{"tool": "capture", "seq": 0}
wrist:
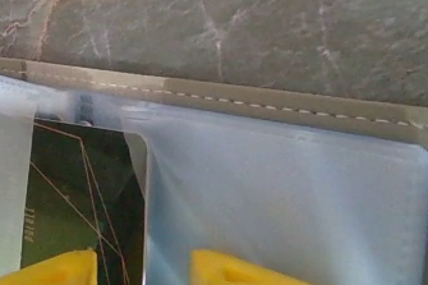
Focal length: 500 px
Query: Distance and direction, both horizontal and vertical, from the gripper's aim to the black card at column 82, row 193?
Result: left: 0.6 in / up: 0.0 in
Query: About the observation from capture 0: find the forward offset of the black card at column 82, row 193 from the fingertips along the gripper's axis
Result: 0.9 in
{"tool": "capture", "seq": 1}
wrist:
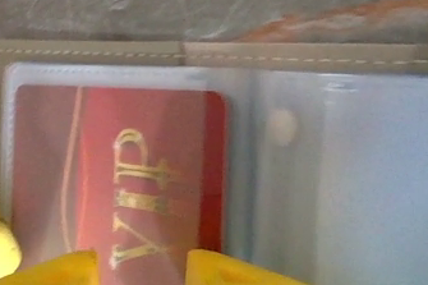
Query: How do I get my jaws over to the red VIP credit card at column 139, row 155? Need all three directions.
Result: left: 0.1 in / up: 0.5 in / forward: 0.8 in
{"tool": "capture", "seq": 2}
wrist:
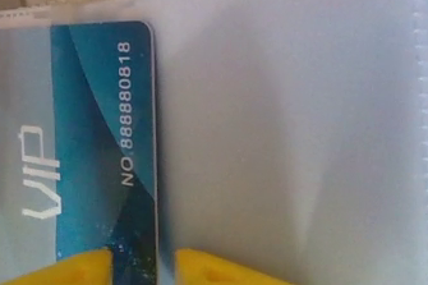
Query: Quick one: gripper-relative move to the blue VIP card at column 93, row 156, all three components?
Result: left: 0.4 in / up: 0.7 in / forward: 0.5 in
